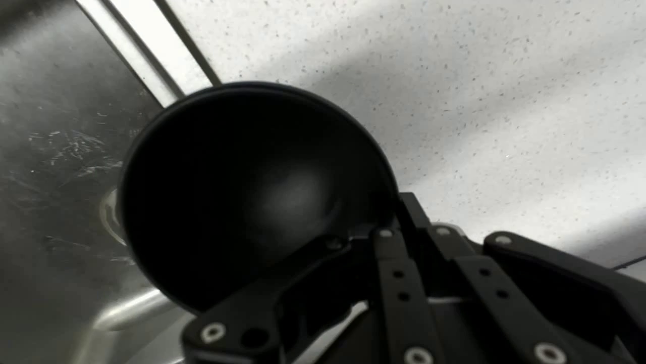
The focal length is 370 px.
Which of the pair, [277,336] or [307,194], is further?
[307,194]

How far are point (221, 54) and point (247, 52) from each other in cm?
1.9

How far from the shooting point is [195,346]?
3.22 inches

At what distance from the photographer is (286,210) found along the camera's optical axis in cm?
20.8

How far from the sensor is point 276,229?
0.689ft

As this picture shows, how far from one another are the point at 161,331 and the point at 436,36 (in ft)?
1.680

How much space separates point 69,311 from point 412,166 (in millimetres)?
504

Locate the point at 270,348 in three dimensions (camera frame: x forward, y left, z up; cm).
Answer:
(8.2, 1.2, -3.8)

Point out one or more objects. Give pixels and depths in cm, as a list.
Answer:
- bowl (237, 187): 19.7 cm

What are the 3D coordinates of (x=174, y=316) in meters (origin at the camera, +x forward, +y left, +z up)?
(0.529, 0.217, -0.199)

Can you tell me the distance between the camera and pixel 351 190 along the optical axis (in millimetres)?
193

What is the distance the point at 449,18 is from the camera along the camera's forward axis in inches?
10.58

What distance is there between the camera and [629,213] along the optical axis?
383 mm

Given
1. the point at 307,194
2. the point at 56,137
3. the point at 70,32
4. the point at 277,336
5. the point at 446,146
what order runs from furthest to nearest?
the point at 56,137, the point at 70,32, the point at 446,146, the point at 307,194, the point at 277,336

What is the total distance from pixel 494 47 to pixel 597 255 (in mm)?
283

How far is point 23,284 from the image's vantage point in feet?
1.645

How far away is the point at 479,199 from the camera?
0.356 m

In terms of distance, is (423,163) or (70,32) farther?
(70,32)
